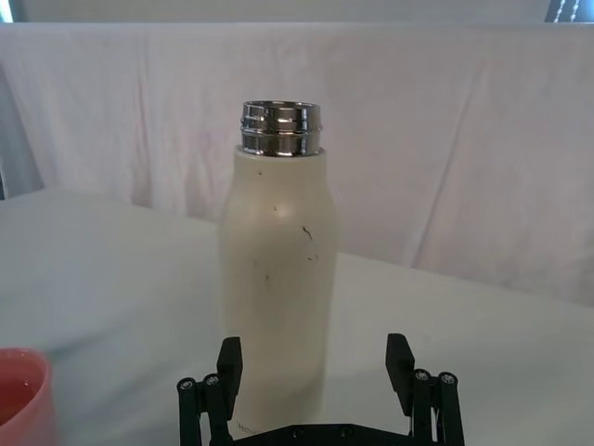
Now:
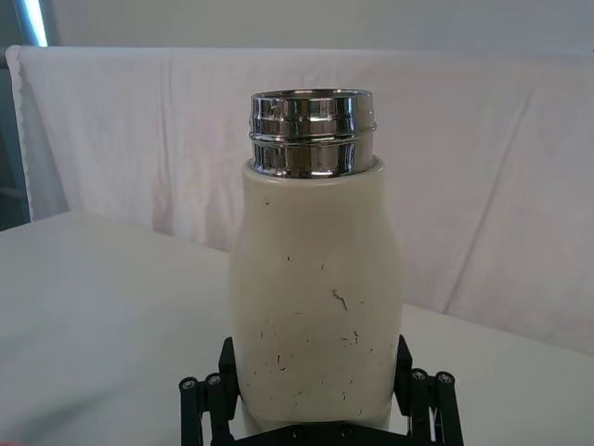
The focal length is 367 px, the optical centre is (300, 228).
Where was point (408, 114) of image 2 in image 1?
[374, 83]
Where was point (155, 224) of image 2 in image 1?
[135, 198]
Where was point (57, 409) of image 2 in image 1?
[54, 349]
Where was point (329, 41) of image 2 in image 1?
[301, 17]
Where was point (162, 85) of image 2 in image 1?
[139, 61]
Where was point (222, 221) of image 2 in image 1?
[201, 193]
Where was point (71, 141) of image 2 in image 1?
[45, 119]
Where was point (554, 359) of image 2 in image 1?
[505, 298]
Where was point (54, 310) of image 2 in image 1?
[42, 273]
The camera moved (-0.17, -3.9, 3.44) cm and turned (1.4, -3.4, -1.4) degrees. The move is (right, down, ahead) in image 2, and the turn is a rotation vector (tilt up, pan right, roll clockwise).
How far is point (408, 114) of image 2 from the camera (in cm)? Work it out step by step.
Same point in image 1: (374, 83)
Lens distortion: small
Without the rotation = (374, 83) rotated by (-1.4, 3.4, 1.4) degrees = (400, 93)
Disparity in y = 93 - 114 = -21 px
Pixels from centre = 93 - 228 = -135 px
Depth = (focal length * move down - pixels from centre * move ahead) / disparity = (367 * (-3.9) - (-135) * 3.44) / (-21) = (-1431.3 - (-464.4)) / (-21) = -966.9 / (-21) = 46.0 cm
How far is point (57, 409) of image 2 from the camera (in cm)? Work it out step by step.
Same point in image 1: (54, 349)
Lens distortion: small
Without the rotation = (54, 349) rotated by (-1.4, 3.4, 1.4) degrees = (80, 349)
Disparity in y = 349 - 409 = -60 px
Pixels from centre = 349 - 228 = 121 px
Depth = (focal length * move down - pixels from centre * move ahead) / disparity = (367 * (-3.9) - 121 * 3.44) / (-60) = (-1431.3 - 416.24) / (-60) = -1847.54 / (-60) = 30.8 cm
